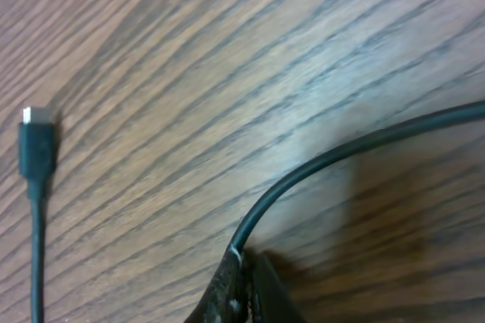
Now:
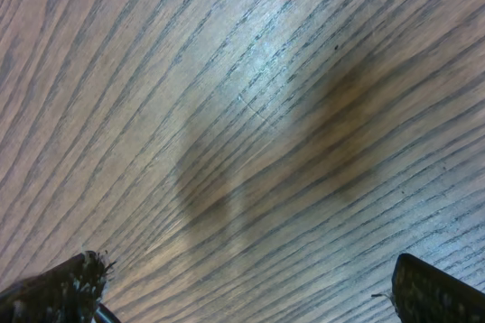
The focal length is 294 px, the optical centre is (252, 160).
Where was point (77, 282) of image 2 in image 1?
on the gripper
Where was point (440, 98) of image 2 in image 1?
out of view
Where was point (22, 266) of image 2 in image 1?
[216, 169]
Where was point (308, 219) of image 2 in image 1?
out of view
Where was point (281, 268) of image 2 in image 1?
out of view
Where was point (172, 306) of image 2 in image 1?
out of view
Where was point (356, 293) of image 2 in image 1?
out of view
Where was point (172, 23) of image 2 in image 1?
out of view
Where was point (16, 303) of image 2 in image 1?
on the gripper
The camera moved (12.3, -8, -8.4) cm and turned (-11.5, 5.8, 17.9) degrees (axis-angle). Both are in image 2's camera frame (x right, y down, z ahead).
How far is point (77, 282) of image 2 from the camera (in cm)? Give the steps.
In image 1: it moves with the camera, so can't triangulate
Depth by eye ≈ 8.0 cm
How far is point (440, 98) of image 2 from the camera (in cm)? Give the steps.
In image 1: out of view, so can't triangulate
Depth by eye ≈ 10.9 cm
